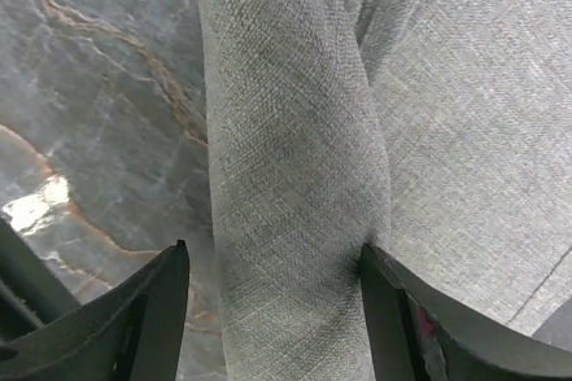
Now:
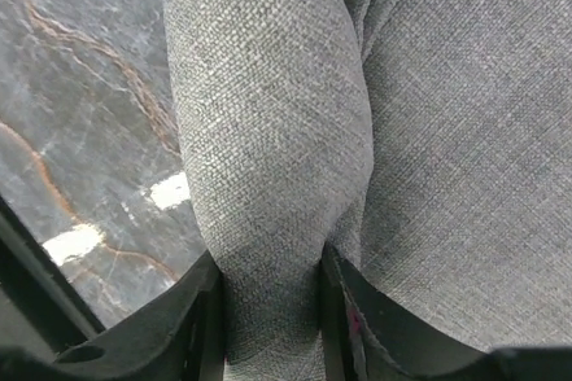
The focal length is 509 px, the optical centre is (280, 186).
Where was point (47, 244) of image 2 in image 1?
[47, 256]
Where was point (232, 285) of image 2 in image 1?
moved
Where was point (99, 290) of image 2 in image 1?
hidden
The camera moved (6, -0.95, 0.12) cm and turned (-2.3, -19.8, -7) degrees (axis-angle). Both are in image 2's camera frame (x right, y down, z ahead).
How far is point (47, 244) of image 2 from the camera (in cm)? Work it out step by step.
Match in image 1: (47, 256)
Lens distortion: small
Without the rotation = (47, 256) rotated by (2.3, 19.8, 7) degrees = (233, 214)
Parallax in x = 233 − 47 = 186 px
Pixels from centre = 233 − 280 = -47 px
Depth = (focal length × move right − pixels from centre × move ahead) ÷ parallax = (509 × 6 − (-47) × 0.12) ÷ 186 = (3054 − (-5.64)) ÷ 186 = 3059.64 ÷ 186 = 16.4 cm
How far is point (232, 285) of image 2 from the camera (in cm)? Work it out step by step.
Match in image 1: it moved, so can't triangulate
Estimated depth ≈ 12.5 cm
